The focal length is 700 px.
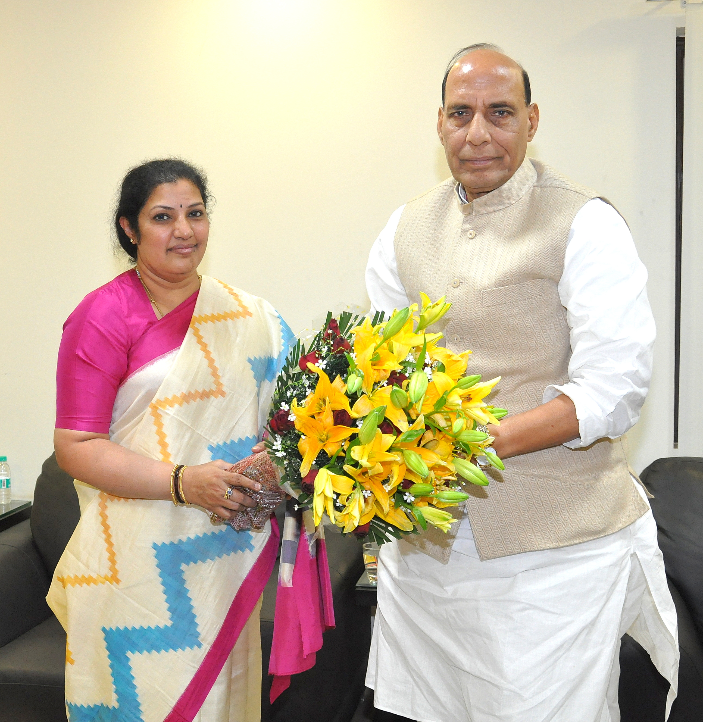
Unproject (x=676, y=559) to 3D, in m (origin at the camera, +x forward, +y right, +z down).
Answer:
(2.31, 1.07, 0.66)

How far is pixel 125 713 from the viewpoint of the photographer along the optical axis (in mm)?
1617

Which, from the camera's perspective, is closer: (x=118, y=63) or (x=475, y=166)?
(x=475, y=166)

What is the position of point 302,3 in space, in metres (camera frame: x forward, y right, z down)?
(2.67, -0.19, -1.36)

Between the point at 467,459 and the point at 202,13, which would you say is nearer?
the point at 467,459

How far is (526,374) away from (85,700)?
4.14 feet

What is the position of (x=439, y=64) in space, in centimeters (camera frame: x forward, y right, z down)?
(259, 32, -109)

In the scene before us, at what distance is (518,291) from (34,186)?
242 centimetres

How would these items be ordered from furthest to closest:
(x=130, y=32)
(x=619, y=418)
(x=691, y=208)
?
(x=130, y=32) > (x=691, y=208) > (x=619, y=418)

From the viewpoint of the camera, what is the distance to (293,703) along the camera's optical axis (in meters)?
2.18

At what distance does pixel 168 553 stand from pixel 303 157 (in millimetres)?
1706

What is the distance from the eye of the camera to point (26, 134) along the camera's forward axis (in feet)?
9.81

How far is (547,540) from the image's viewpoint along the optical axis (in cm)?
135

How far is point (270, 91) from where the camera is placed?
2740 millimetres

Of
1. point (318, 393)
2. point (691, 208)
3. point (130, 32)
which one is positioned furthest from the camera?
point (130, 32)

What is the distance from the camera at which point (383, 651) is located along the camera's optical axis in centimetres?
158

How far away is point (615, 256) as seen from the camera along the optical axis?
1.28m

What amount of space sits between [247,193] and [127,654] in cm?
181

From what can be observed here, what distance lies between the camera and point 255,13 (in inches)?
107

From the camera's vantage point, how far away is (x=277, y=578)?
259 cm

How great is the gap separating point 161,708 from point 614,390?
1.22 metres

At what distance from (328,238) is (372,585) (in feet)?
4.34

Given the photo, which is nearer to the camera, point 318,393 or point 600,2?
point 318,393
